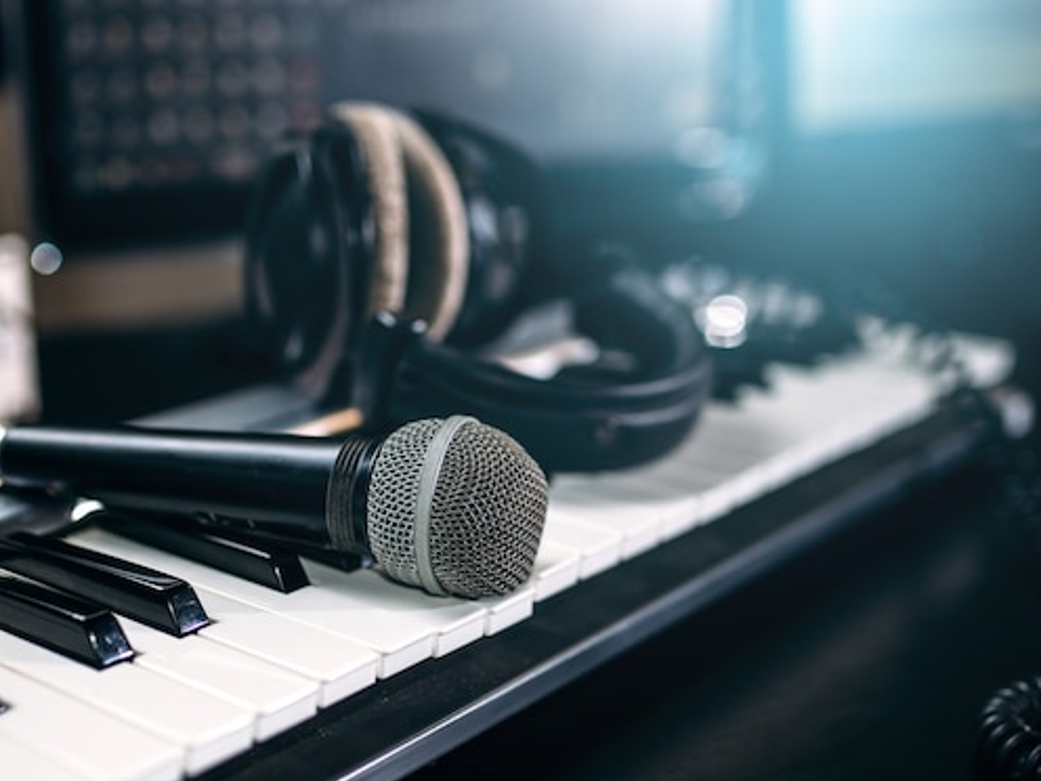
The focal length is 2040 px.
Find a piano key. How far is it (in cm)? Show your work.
Position in the image: (343, 607)
Edge pixels: (70, 536), (477, 637)
Size in the image = sqrt((477 - 70)^2 + (637 - 536)^2) = 419 px
Real size ≈ 12.3 cm
Distance = focal length * real size / size in the image = 2040 * 12.3 / 419 = 59.9 cm
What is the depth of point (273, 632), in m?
0.585
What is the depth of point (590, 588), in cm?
64.5
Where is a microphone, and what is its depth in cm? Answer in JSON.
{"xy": [286, 479], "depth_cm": 61.7}
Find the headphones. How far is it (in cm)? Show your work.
Position in the image: (450, 292)
Edge pixels: (257, 187), (693, 423)
Size in the image = sqrt((693 - 257)^2 + (423 - 187)^2) = 496 px
Real size ≈ 18.2 cm
Distance = focal length * real size / size in the image = 2040 * 18.2 / 496 = 74.9 cm
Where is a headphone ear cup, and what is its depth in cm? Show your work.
Position in the image: (410, 219)
Edge pixels: (383, 106), (439, 339)
Size in the image = sqrt((439 - 383)^2 + (339 - 106)^2) = 240 px
Real size ≈ 8.8 cm
Distance = focal length * real size / size in the image = 2040 * 8.8 / 240 = 74.8 cm
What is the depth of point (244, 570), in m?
0.623
